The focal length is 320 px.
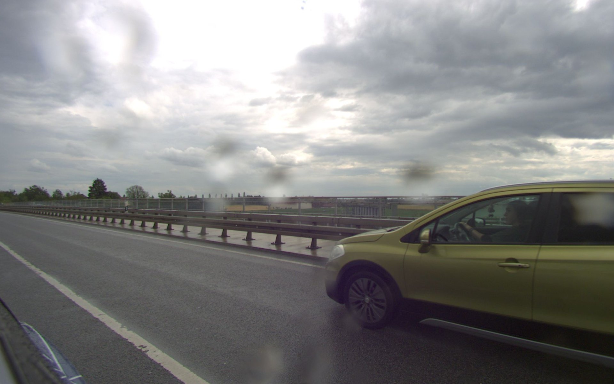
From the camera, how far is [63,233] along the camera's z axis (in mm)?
13850

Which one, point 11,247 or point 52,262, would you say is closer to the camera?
point 52,262

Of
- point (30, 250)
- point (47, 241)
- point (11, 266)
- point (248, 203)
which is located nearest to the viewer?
point (11, 266)

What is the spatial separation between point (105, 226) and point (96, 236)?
3.98 meters

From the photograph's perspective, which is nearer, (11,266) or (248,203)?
(11,266)

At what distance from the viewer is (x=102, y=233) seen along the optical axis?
44.5 ft

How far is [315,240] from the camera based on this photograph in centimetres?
819

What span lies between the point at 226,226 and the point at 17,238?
931 centimetres

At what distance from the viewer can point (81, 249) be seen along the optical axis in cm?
923

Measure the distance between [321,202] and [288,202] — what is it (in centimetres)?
171

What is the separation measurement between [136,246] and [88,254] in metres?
1.40

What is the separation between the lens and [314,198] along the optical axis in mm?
12472

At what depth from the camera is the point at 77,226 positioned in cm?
1761

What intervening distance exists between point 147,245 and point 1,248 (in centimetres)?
449

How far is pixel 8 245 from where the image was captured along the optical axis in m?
10.7

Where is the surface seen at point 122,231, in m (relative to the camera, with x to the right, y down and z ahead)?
(-8.15, 1.79, 14.49)

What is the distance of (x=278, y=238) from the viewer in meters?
10.2

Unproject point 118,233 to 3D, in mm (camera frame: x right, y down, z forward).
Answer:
(-7776, 1756, 13505)

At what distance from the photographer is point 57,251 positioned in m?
9.14

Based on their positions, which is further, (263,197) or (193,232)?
(263,197)

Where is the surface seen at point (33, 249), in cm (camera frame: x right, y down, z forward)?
(-805, 170, 954)

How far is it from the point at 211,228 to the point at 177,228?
4310 mm

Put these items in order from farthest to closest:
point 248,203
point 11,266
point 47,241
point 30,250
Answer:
point 248,203 > point 47,241 > point 30,250 > point 11,266
